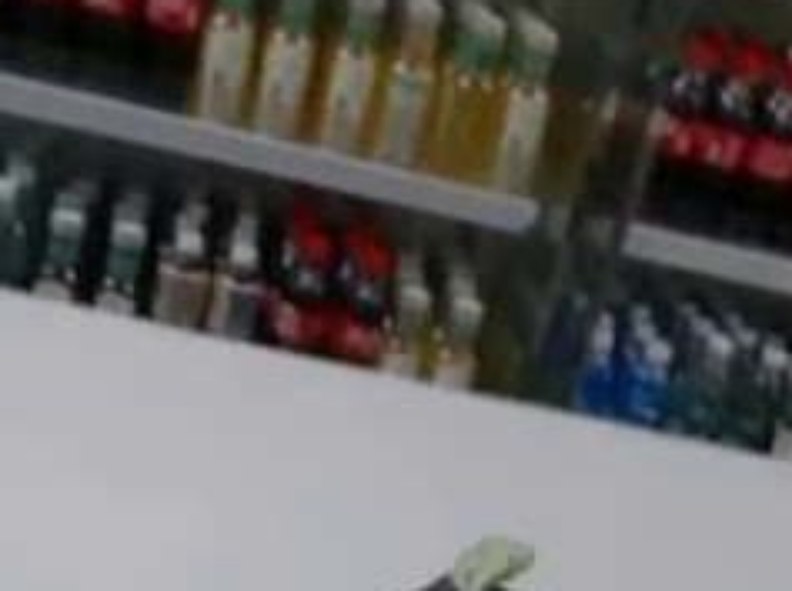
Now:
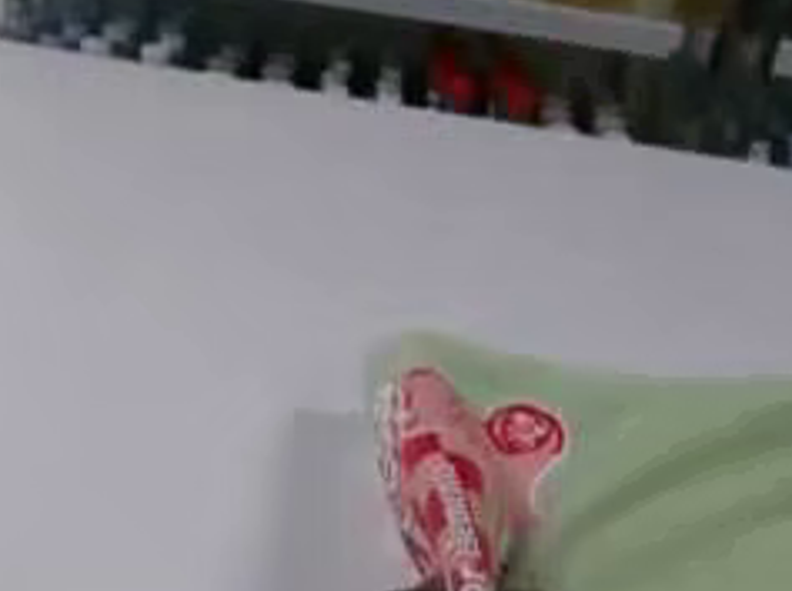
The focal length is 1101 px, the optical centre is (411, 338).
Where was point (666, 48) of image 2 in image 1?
[521, 222]
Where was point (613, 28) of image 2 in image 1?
[470, 200]
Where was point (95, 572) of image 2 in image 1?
out of view
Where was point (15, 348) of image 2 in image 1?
out of view
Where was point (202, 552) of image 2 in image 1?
out of view
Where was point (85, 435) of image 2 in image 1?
out of view
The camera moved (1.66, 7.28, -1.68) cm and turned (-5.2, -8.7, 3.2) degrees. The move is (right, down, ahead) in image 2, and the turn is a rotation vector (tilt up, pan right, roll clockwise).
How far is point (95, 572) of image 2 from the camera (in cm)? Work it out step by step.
In image 1: out of view, so can't triangulate
Depth ≈ 23.4 cm
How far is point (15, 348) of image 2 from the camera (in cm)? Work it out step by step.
In image 1: out of view, so can't triangulate
Depth ≈ 30.5 cm
